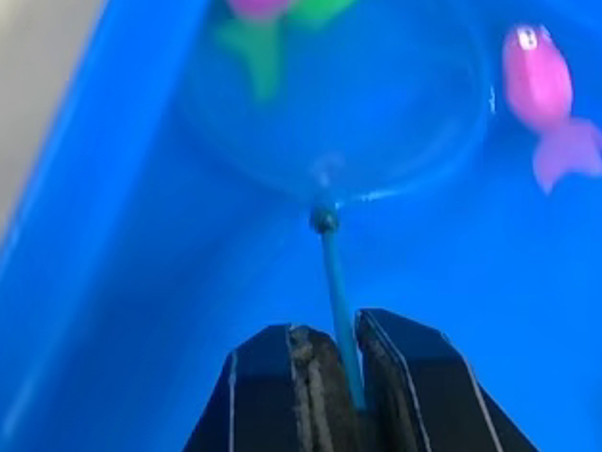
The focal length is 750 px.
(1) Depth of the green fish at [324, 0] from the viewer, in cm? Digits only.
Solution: 16.5
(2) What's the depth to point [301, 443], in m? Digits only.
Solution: 0.065
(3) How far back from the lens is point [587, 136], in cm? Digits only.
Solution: 20.1
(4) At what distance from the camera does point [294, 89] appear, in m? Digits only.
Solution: 0.162
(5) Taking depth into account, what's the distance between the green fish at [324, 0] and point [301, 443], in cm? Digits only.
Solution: 12.1
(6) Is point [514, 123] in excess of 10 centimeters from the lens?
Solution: yep
